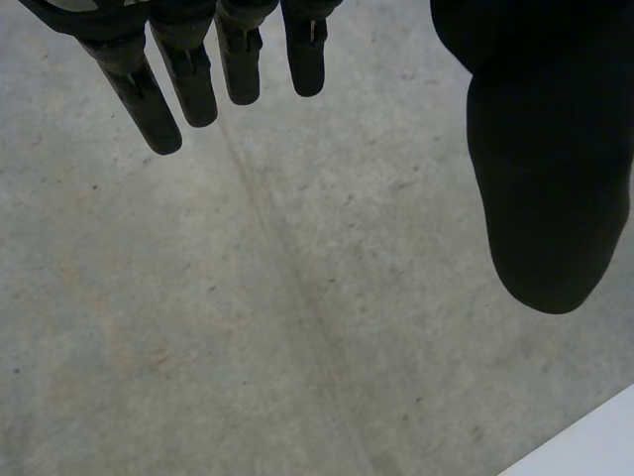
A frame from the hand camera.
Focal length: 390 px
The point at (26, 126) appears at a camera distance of 29 inches.
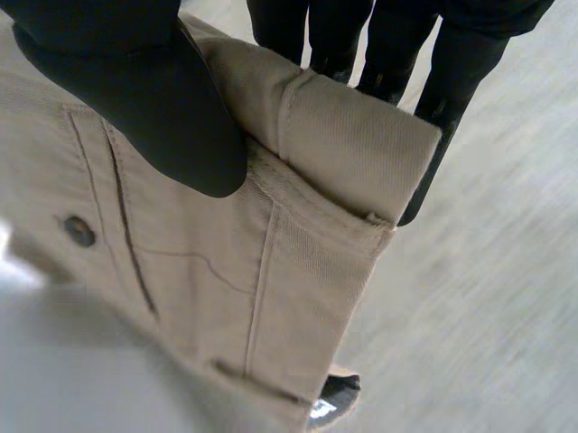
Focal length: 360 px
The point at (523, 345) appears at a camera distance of 17 inches.
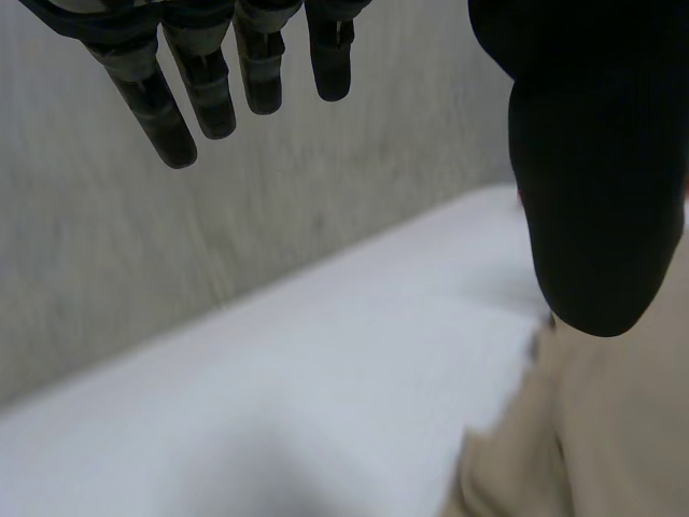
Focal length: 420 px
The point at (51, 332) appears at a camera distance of 22 inches.
